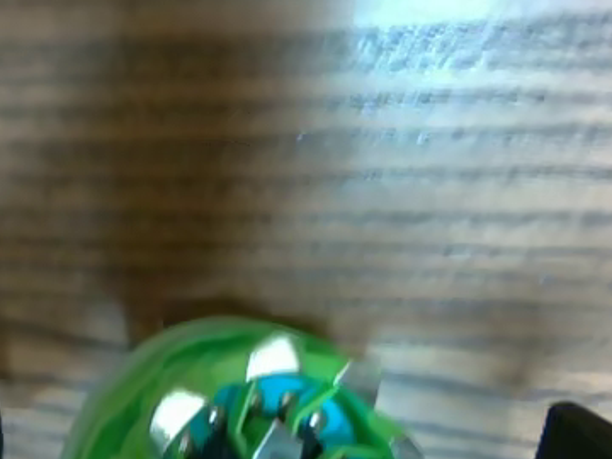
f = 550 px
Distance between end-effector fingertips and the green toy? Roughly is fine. 14 millimetres
